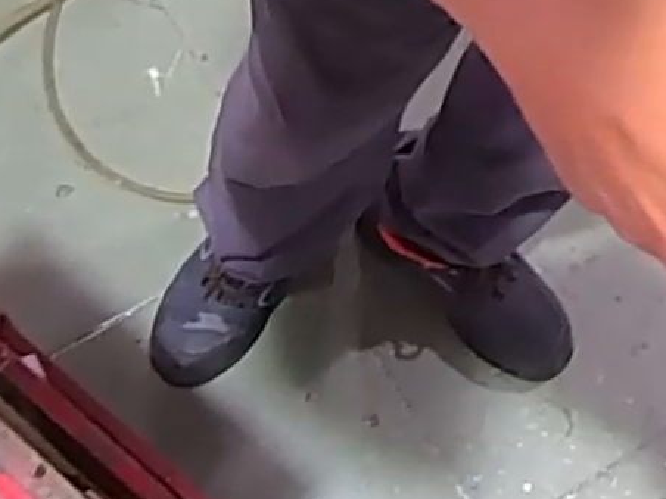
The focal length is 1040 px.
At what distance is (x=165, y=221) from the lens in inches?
45.36

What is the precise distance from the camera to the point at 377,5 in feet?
1.702

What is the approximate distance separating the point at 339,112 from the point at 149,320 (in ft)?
1.818

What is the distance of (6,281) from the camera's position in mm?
1119

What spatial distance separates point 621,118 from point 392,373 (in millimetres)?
881

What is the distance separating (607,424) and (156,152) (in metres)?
0.575

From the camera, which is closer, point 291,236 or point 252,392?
point 291,236

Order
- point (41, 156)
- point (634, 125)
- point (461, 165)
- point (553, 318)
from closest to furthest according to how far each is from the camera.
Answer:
point (634, 125)
point (461, 165)
point (553, 318)
point (41, 156)

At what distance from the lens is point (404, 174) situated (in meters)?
0.972

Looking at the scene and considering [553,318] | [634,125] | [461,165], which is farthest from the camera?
[553,318]

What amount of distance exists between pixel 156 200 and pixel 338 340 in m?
0.255

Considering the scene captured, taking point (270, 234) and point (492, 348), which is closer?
point (270, 234)

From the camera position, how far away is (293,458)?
42.23 inches

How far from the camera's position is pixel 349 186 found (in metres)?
0.895

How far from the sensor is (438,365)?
3.605ft

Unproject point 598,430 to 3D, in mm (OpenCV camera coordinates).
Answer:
(277, 188, 1075)

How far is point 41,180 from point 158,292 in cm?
18.6

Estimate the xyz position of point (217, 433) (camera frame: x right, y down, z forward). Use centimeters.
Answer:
(-11.9, 18.9, 107.8)

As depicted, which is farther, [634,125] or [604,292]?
[604,292]

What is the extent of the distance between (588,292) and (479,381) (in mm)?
155

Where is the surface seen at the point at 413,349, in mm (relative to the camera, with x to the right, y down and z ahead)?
(86, 107, 1112)

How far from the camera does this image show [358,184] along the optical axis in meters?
0.896

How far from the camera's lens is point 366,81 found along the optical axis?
58.3cm
